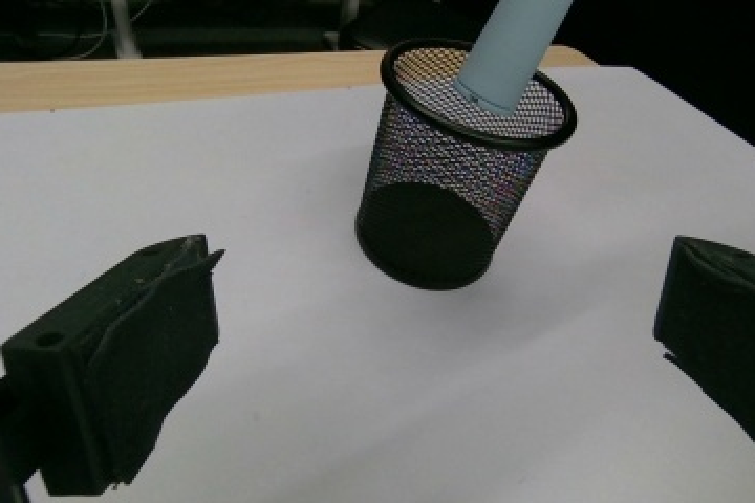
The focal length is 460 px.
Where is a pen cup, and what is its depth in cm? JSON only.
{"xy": [458, 158], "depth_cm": 18.4}
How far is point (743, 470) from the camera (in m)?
0.217
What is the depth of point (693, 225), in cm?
35.1
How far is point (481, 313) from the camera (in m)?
0.244
